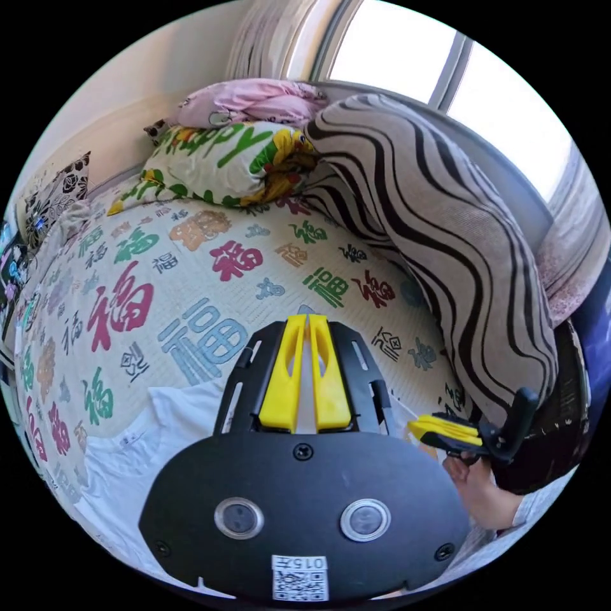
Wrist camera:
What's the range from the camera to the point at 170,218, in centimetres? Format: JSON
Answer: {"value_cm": 47.3}
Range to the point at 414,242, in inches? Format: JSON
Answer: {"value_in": 12.7}
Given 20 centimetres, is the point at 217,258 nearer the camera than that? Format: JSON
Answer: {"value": false}
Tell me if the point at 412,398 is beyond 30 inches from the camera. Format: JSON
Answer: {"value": false}
